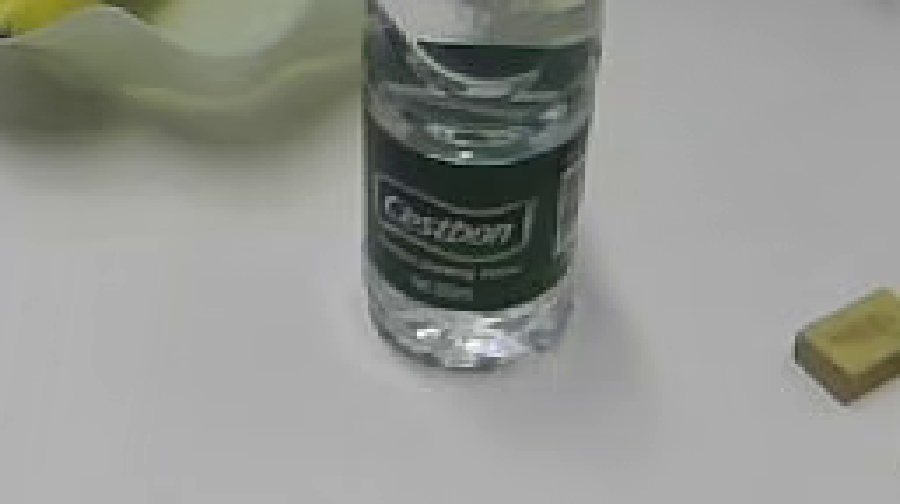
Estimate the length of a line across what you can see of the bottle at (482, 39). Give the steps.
Physical size ≈ 5.4 cm
Endpoints: (369, 30), (596, 49)
Apparent size = √((596 - 369)² + (49 - 30)²) = 228 px
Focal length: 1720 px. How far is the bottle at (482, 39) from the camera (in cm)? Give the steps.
Depth = focal length · physical size / apparent size = 1720 · 5.4 / 228 = 40.7 cm
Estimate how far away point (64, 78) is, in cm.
54.6
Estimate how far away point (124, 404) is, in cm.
46.1
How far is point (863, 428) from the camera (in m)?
0.46
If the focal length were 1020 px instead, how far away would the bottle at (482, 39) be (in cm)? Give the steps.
Depth = focal length · physical size / apparent size = 1020 · 5.4 / 228 = 24.2 cm
